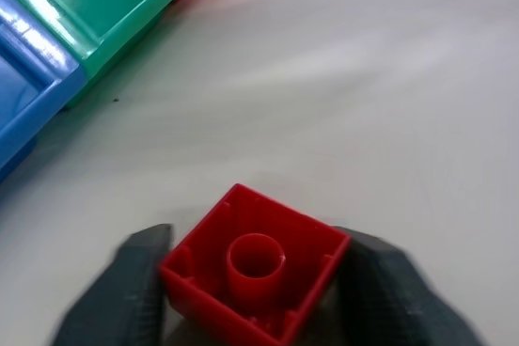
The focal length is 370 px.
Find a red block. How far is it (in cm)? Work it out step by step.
Position in the image: (253, 299)
Endpoints: (209, 332), (285, 206)
Size in pixels = sqrt((285 - 209)^2 + (332 - 206)^2) = 147 px
Physical size ≈ 3.5 cm
Depth = focal length * physical size / size in pixels = 370 * 3.5 / 147 = 8.8 cm
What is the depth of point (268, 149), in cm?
14.3
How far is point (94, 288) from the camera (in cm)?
7.0
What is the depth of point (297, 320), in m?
0.078
